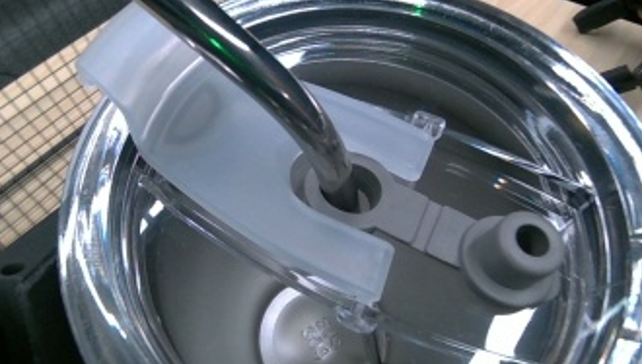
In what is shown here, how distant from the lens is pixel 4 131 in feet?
1.25

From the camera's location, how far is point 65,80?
41.7 cm

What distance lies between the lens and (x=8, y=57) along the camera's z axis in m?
1.36

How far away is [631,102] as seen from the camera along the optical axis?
0.39 m

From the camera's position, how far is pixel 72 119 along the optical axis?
388mm

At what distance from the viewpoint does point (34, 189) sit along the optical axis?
345 mm

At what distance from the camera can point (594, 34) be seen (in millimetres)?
443

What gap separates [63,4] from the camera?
1.51 m

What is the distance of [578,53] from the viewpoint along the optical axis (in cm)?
42.7
